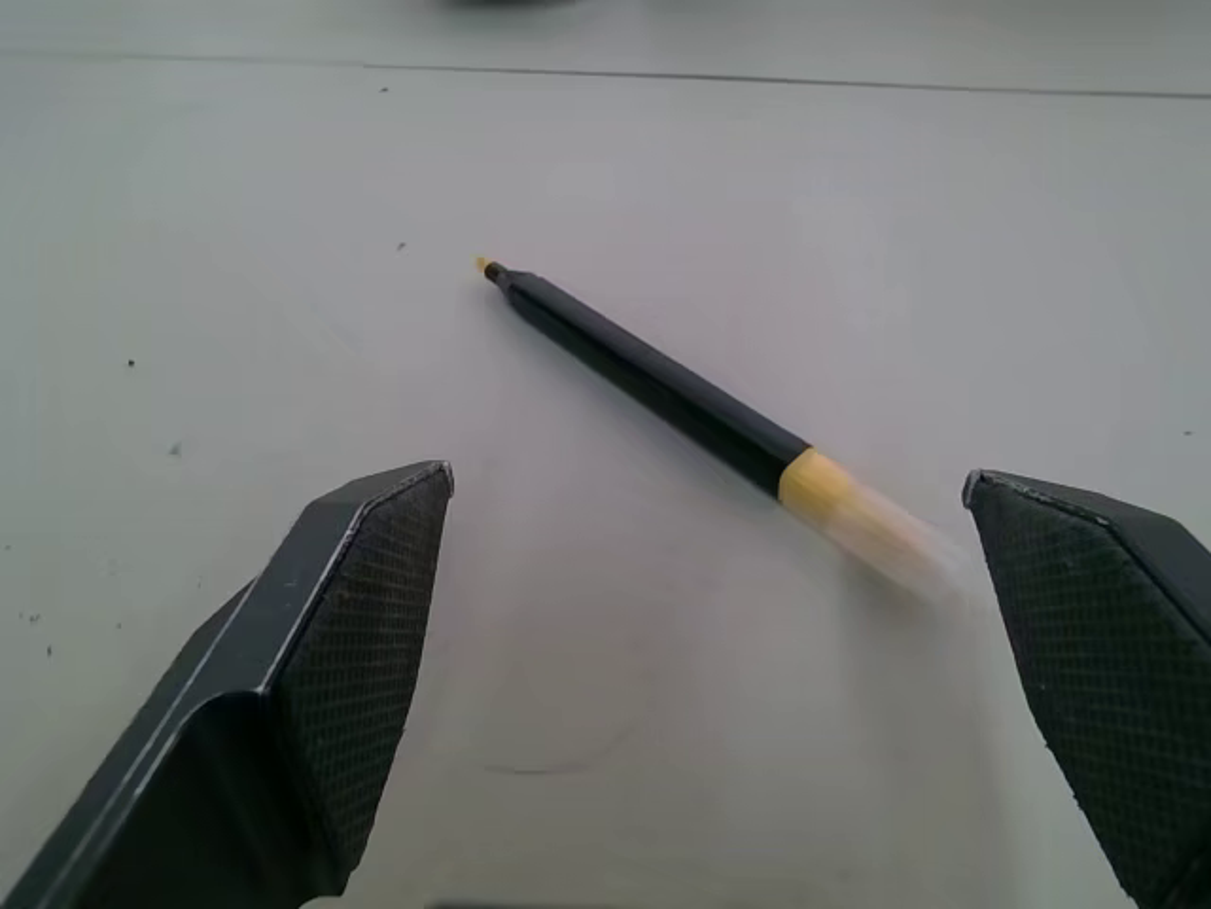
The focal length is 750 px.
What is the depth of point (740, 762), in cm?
11.1
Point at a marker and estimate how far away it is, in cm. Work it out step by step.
Position in the image: (818, 491)
Edges: (695, 440), (726, 395)
Apparent span = √((726 − 695)² + (440 − 395)²) = 55 px
True span ≈ 1.1 cm
Distance from the camera = focal length × true span / apparent span = 750 × 1.1 / 55 = 15.0 cm
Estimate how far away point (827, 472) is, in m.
0.139
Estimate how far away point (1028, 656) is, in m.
0.086
